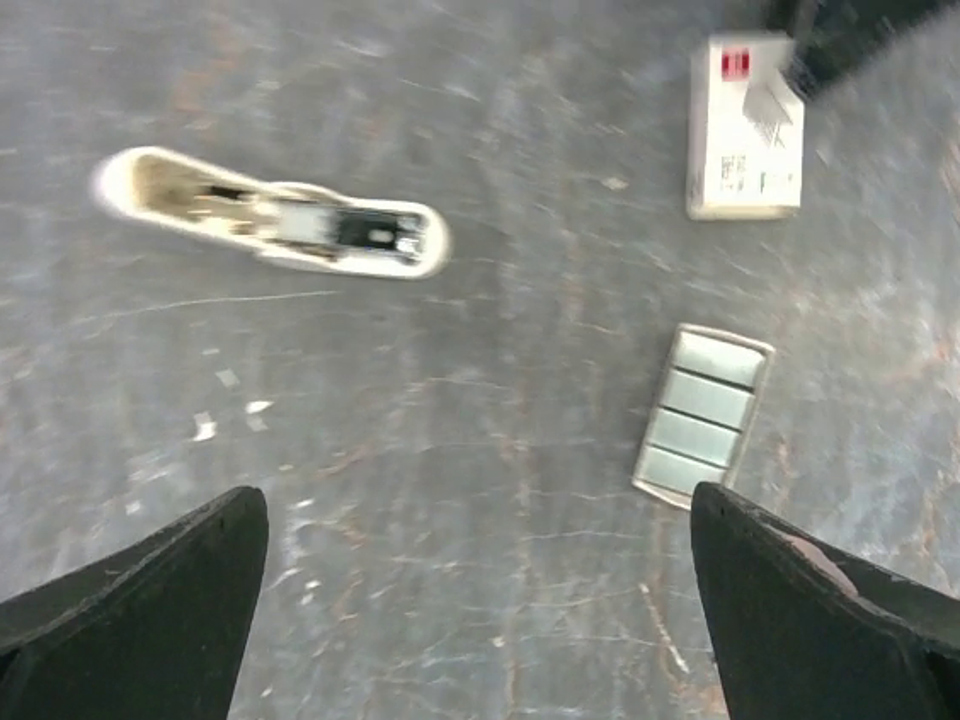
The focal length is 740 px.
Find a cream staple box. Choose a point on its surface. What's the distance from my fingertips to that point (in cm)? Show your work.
Where the fingertips would meet: at (475, 502), depth ≈ 14.9 cm
Cream staple box: at (746, 118), depth ≈ 23.6 cm
Ahead = object depth − fingertip depth = 23.6 − 14.9 = 8.7 cm
Right of the fingertips ≈ 8.6 cm
Down from the fingertips ≈ -11.3 cm
Distance = √(ahead² + right² + down²) = √(8.7² + 8.6² + (-11.3)²) = 16.7 cm
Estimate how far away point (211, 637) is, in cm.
11.8
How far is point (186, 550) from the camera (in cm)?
10.8
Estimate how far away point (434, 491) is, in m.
0.272
